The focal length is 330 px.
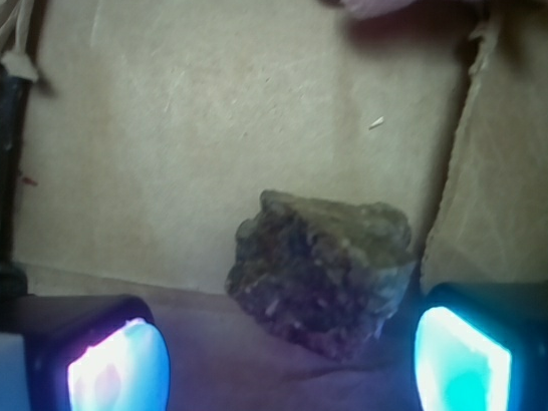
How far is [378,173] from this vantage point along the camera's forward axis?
81 millimetres

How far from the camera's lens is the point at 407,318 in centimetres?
8.1

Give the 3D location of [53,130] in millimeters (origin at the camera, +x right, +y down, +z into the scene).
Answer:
(-54, -18, 78)

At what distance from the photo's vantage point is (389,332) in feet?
0.268

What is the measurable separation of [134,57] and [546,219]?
0.113m

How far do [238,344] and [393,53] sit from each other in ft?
0.269

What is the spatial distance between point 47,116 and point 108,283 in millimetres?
44

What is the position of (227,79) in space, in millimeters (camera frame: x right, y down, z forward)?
(-11, -30, 79)

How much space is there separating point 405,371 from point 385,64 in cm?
7.7

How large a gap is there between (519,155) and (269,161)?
64mm

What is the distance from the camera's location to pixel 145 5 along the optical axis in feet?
0.254

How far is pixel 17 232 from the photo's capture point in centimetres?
7.9

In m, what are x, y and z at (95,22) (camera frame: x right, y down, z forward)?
(-0.044, -0.045, 0.077)

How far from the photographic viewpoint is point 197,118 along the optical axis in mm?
80

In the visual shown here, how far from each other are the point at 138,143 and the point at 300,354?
66 millimetres

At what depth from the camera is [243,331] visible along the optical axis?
82 mm

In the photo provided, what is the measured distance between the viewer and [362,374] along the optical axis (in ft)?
0.270

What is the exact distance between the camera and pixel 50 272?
80 mm
